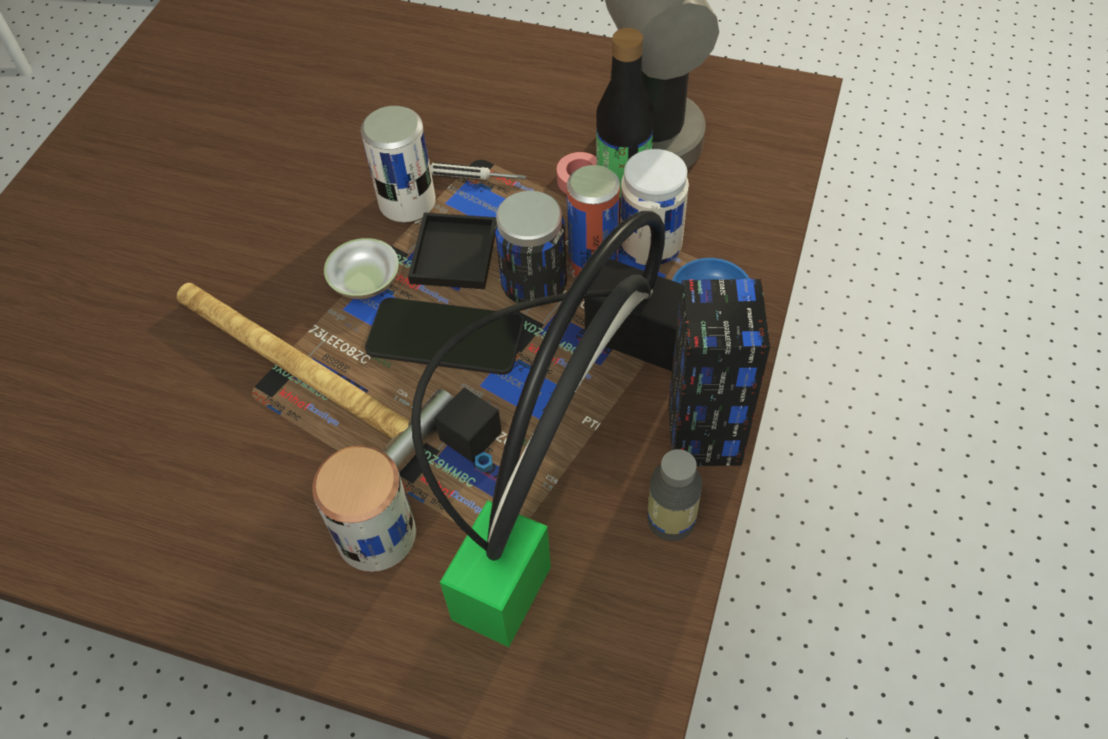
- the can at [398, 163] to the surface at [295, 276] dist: 17 centimeters
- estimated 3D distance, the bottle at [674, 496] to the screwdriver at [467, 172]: 51 centimeters
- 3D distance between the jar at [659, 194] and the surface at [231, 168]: 54 centimeters
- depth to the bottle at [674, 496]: 90 centimeters
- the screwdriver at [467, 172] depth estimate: 122 centimeters
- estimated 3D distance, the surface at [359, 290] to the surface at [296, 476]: 23 centimeters
